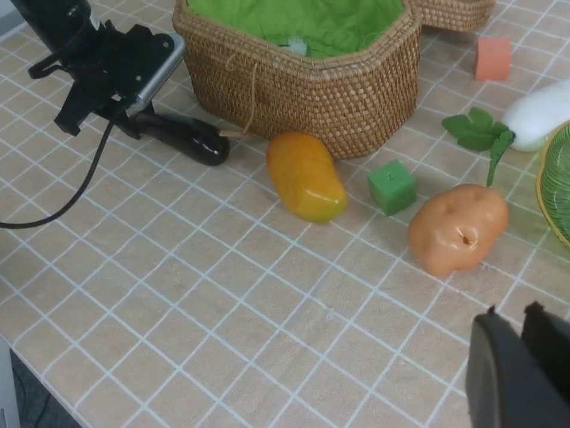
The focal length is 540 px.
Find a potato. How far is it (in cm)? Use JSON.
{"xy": [457, 229], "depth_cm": 45.2}
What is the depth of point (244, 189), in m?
0.59
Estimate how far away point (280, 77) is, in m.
0.53
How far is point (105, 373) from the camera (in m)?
0.47
